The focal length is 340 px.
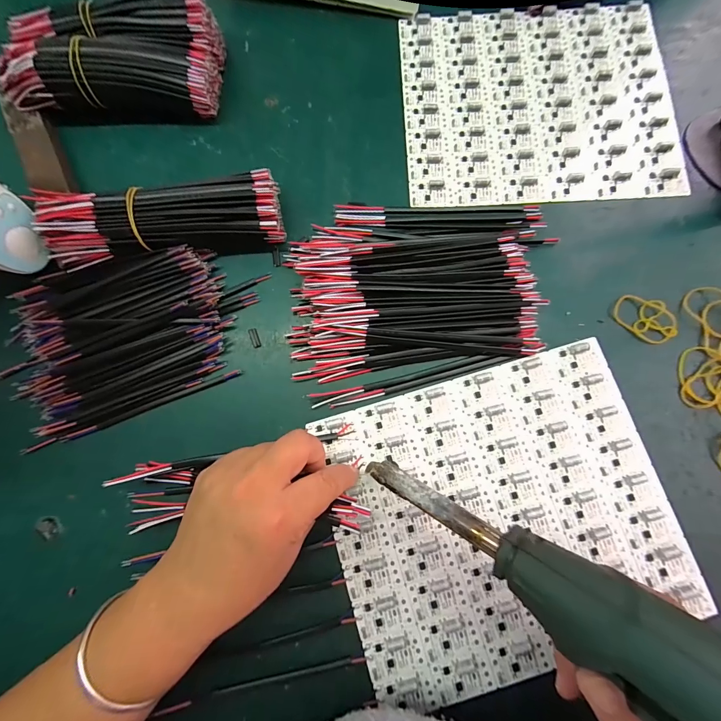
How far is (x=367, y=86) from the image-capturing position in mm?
305

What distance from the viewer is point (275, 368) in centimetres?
27.2

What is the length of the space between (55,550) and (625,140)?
0.565 m

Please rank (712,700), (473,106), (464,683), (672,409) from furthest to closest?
(473,106), (672,409), (464,683), (712,700)

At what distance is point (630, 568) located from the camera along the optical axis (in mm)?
240

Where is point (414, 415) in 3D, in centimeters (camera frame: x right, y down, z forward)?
(4.2, 4.2, 26.3)

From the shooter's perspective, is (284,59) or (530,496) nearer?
(530,496)

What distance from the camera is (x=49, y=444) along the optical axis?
266 mm

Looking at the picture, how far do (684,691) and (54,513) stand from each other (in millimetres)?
368

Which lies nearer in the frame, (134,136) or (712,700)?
(712,700)

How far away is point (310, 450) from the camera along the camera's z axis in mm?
215

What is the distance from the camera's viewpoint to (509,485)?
252 mm

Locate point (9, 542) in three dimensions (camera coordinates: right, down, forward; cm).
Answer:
(-26.4, 13.6, 26.1)

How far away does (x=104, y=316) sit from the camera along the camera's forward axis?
27.0cm

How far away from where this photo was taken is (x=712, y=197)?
280 millimetres

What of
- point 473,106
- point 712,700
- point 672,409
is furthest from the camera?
point 473,106

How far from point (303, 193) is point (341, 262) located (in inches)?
3.38

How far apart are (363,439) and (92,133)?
1.191 ft

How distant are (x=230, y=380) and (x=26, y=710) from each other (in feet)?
0.684

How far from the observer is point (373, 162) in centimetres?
29.6

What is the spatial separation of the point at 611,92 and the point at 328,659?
509mm

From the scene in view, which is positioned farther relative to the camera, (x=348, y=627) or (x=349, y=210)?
(x=349, y=210)

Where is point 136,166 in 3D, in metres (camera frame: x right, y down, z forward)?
(-0.203, -0.176, 0.302)
